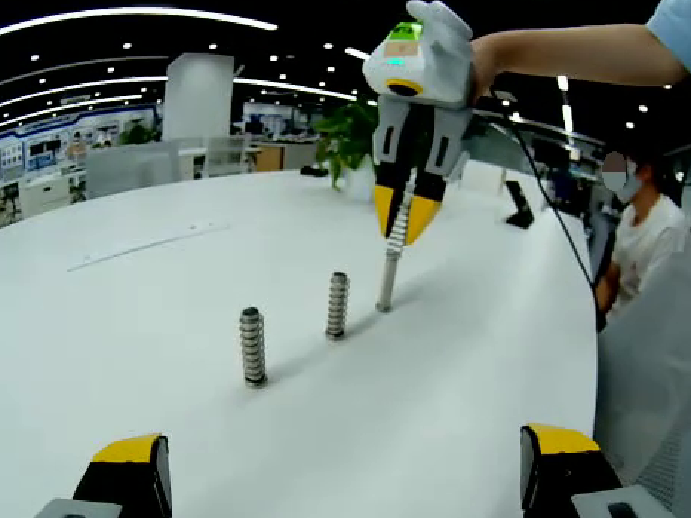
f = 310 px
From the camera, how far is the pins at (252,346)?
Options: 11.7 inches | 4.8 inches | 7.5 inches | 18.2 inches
7.5 inches
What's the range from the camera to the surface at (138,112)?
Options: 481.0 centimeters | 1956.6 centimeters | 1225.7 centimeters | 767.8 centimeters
481.0 centimeters
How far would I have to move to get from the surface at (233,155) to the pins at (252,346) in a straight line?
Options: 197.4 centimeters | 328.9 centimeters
328.9 centimeters
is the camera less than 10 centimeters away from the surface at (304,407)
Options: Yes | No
No
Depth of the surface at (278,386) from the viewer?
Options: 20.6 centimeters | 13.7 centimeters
20.6 centimeters
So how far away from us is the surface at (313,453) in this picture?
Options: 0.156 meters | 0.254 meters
0.156 meters
